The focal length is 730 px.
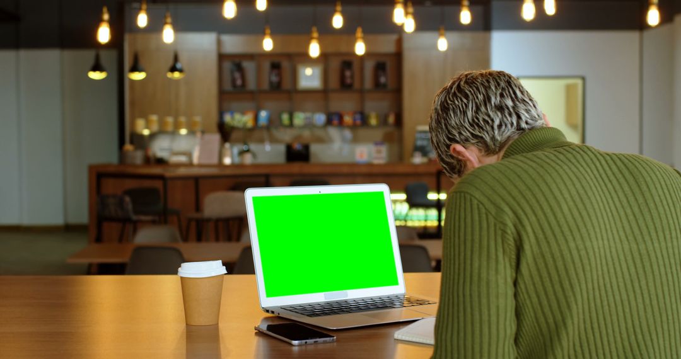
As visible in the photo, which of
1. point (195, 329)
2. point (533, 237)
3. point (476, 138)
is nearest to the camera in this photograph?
point (533, 237)

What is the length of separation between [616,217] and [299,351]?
2.26 ft

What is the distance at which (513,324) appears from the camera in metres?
1.17

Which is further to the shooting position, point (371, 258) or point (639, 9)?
point (639, 9)

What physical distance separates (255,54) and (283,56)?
41cm

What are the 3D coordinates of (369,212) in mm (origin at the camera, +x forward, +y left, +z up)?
(2033, -81, -92)

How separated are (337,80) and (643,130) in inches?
171

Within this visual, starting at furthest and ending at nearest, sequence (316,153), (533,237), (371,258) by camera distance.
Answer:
(316,153)
(371,258)
(533,237)

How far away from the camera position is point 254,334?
1652 mm

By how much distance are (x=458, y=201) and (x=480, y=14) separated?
31.8 ft

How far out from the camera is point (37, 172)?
11.3 m

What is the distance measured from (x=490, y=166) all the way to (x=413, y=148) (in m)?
9.09

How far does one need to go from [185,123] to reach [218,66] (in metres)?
0.94

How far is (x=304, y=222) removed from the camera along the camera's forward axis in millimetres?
1942

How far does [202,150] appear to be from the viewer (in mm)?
9211

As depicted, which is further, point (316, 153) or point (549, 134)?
point (316, 153)

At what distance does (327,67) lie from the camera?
1059cm

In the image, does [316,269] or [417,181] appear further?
[417,181]

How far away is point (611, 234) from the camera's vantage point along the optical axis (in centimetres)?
120

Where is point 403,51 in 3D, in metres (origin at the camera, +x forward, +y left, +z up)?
(10.23, -0.89, 1.79)

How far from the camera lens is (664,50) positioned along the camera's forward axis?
388 inches

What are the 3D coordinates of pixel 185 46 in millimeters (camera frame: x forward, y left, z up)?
(10211, 2166, 1850)

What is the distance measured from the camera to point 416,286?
222 centimetres
